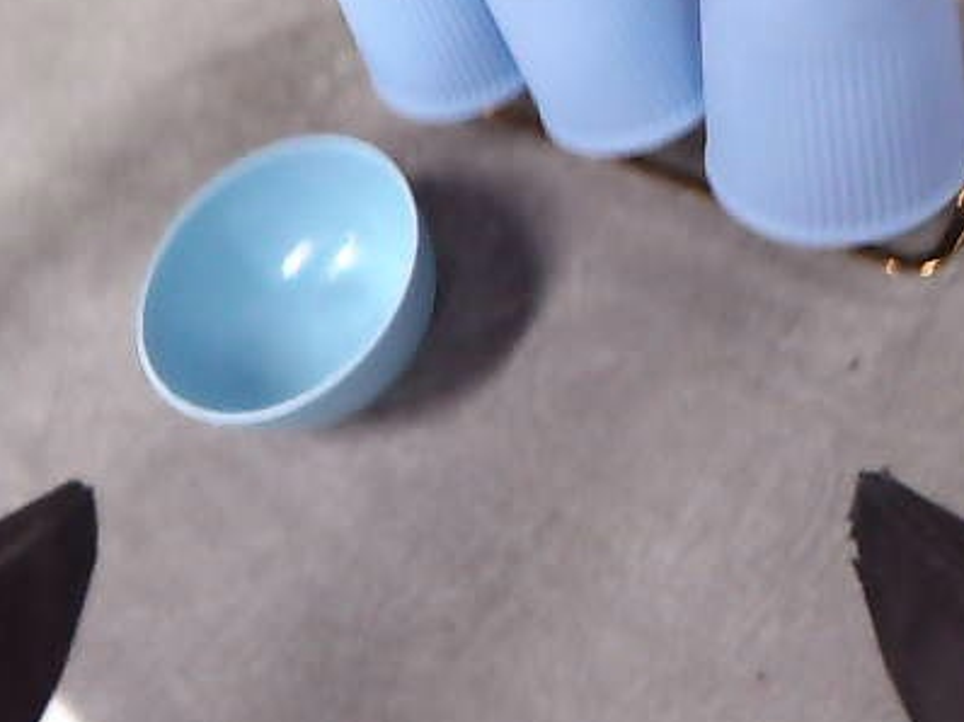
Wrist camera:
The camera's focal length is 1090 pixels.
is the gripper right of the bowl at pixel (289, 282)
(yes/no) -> yes
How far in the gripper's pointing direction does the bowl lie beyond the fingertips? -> 31.6cm
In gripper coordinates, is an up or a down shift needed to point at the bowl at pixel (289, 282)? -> down
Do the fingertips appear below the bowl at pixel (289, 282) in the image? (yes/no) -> yes
